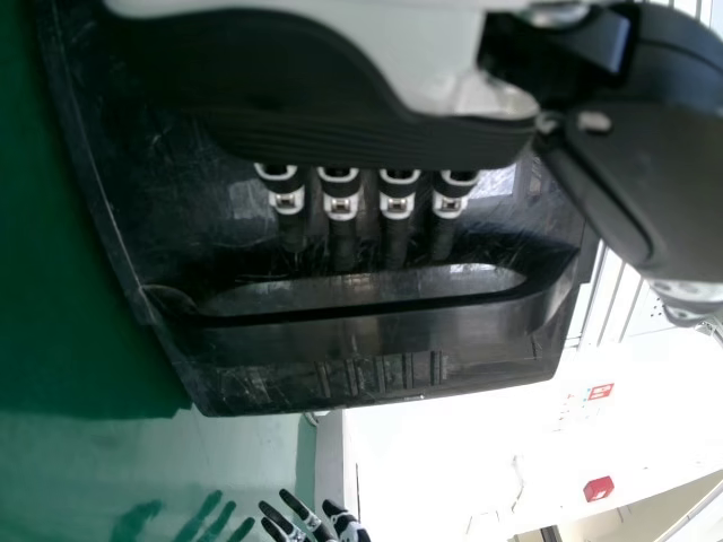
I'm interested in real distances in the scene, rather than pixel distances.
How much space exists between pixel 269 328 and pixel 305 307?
0.059ft

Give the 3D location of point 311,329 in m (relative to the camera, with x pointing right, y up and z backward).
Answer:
(-0.026, -0.030, -0.189)

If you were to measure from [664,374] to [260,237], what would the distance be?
107.1cm

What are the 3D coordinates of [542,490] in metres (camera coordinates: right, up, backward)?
(0.464, -0.632, -1.054)

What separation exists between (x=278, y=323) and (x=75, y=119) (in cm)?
12.0

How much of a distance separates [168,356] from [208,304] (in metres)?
0.06

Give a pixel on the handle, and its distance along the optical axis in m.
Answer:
(362, 333), 0.191 m

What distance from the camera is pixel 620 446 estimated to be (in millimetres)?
1035

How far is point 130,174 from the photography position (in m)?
0.16

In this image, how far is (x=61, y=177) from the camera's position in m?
0.16

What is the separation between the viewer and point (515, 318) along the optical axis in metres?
0.19

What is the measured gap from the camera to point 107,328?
190 mm

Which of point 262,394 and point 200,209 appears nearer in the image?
point 200,209

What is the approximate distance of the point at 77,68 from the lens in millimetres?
137

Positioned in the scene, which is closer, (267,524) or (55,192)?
(55,192)

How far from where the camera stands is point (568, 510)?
43.81 inches

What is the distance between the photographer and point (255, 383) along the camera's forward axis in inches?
9.62

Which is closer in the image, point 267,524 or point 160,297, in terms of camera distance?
point 160,297
